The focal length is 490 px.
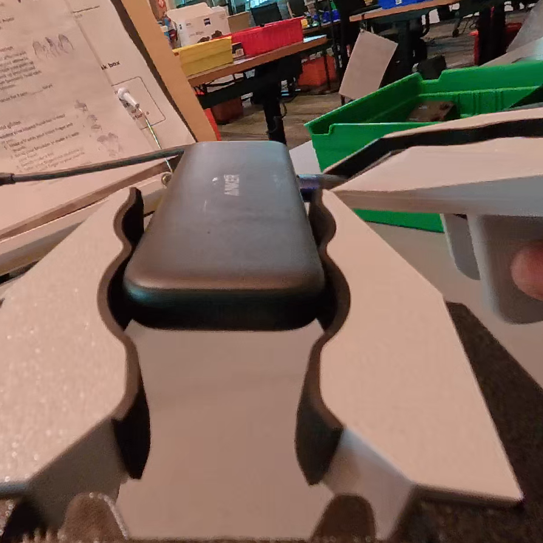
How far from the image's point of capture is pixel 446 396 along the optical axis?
0.08m

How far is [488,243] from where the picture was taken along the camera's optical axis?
0.15 metres

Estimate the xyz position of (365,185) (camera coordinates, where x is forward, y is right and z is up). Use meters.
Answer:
(0.146, 0.027, 0.026)

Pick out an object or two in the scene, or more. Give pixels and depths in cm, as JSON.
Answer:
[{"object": "dark grey USB hub", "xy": [224, 232], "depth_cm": 10.7}, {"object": "green bin", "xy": [519, 88], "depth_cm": 53.0}]

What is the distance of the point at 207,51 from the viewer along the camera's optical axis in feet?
6.43

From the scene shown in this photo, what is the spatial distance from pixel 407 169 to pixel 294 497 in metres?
0.17

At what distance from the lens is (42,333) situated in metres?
0.08

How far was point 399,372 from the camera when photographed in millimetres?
82

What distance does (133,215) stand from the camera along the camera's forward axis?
121mm

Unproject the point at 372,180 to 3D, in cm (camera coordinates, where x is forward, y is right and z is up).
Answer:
(14.6, 2.9, 2.8)

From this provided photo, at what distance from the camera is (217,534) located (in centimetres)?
23.2

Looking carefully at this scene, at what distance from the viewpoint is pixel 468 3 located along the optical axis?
313.4 centimetres

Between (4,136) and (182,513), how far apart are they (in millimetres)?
295
